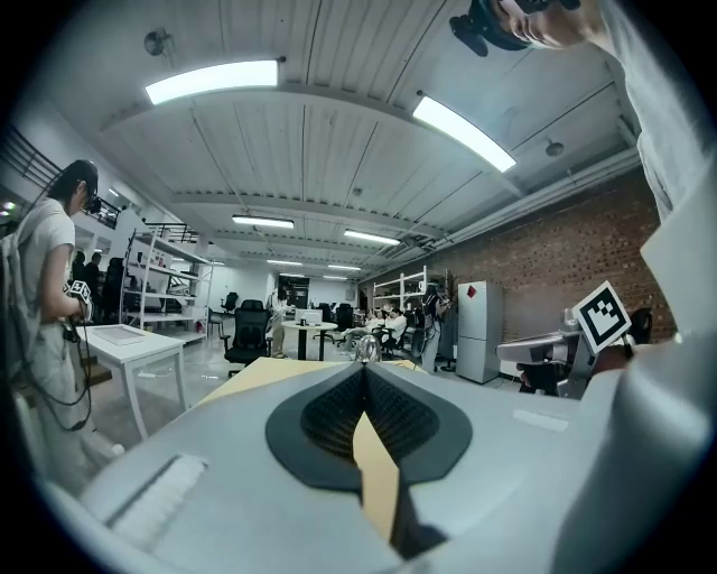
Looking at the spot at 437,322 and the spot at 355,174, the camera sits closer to the spot at 355,174.
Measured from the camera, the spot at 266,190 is 2.33 m away.
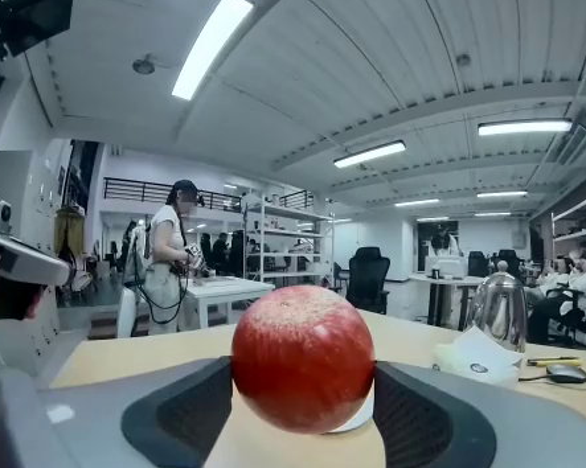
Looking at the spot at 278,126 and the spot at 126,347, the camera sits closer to the spot at 126,347.
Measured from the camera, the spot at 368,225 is 5.39 m away.
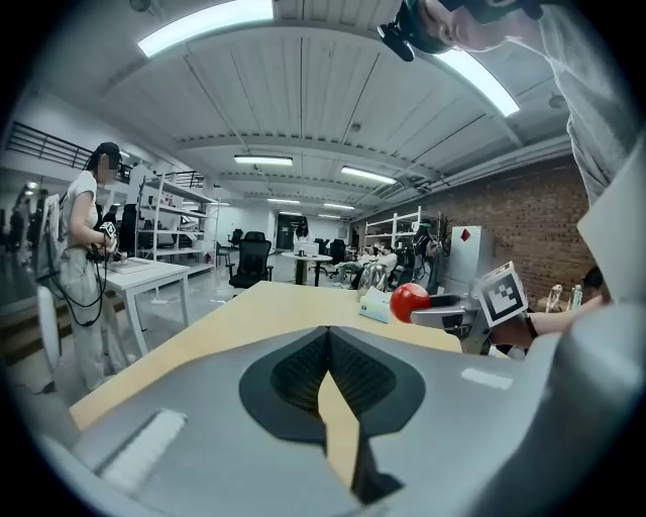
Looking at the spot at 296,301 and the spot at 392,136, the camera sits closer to the spot at 296,301.
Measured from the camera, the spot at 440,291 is 2.42 m away.
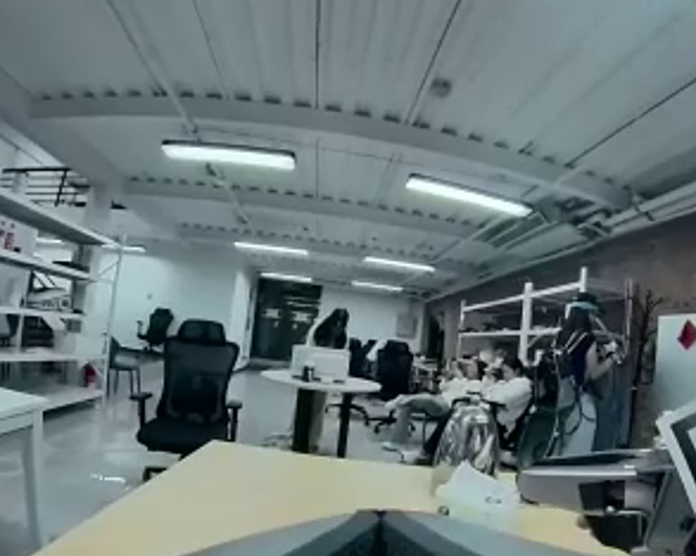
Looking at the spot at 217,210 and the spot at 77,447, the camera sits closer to the spot at 77,447.
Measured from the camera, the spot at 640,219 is 2.72 m away.
